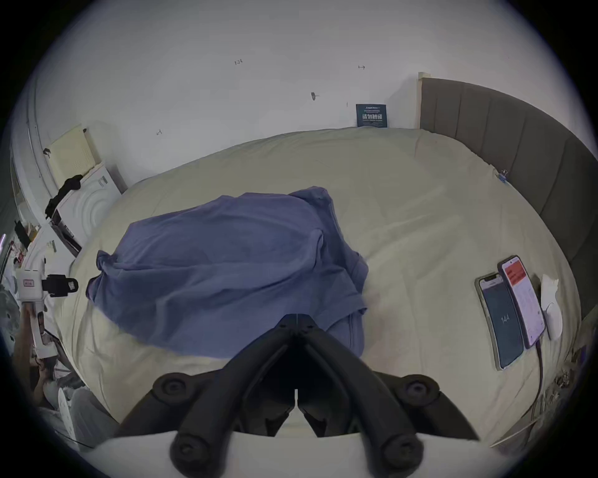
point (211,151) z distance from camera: 891 mm
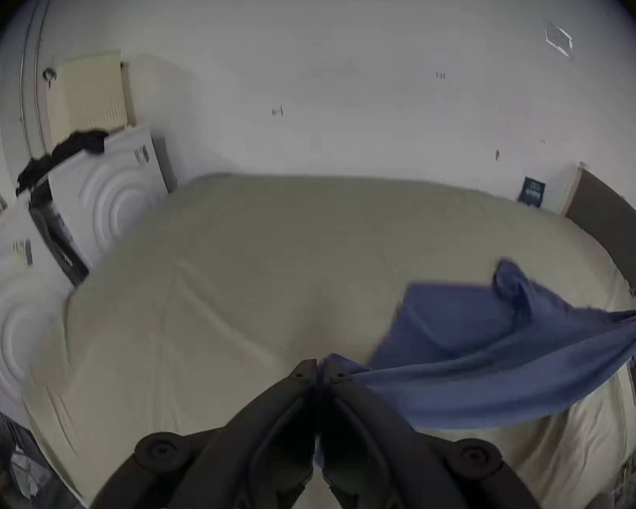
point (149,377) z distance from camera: 239 mm
